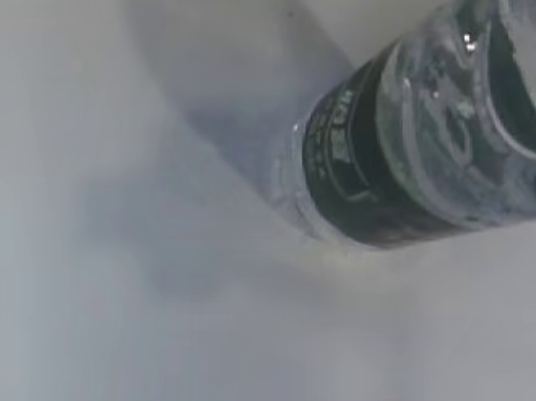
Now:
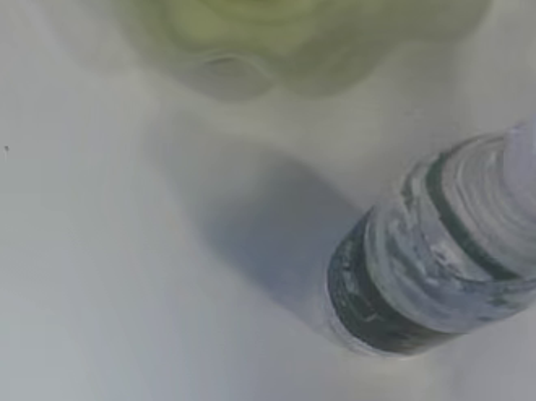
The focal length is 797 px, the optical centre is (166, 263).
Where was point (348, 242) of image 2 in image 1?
[345, 91]
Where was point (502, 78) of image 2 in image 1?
out of view
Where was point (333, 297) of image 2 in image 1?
[308, 165]
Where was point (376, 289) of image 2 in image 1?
[382, 159]
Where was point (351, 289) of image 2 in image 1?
[340, 156]
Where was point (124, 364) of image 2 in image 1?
[25, 216]
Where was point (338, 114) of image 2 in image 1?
out of view
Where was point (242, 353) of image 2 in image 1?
[178, 221]
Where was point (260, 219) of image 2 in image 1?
[223, 54]
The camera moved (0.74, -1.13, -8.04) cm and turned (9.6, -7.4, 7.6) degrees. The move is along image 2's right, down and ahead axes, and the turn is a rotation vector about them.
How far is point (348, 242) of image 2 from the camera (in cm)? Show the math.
In image 1: (345, 91)
Lens distortion: small
Corrected for the turn = (345, 91) rotated by (-9.6, 7.4, -7.6) degrees = (435, 194)
Parallax in x = 435 - 348 = 87 px
Pixels from centre = 435 - 166 = 269 px
Depth = (focal length * move right - pixels from centre * move ahead) / parallax = (797 * 0.74 - 269 * (-8.04)) / 87 = (589.78 - (-2162.76)) / 87 = 2752.54 / 87 = 31.6 cm
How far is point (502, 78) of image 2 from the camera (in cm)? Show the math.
In image 1: out of view, so can't triangulate
Estimated depth ~ 40.4 cm
